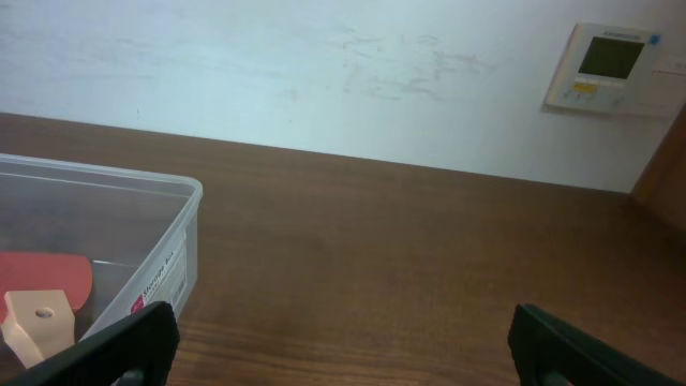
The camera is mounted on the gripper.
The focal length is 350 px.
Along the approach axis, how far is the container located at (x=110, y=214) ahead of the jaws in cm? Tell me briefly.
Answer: 19.4 centimetres or so.
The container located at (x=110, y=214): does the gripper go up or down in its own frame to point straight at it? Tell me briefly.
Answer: Move the gripper down.
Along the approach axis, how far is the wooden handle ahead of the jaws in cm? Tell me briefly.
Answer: 10.3 centimetres or so.
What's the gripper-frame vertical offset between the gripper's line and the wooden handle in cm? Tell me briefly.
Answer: Shift 10.6 centimetres down to line up.
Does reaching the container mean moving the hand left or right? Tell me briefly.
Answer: Pretty sure it's left.
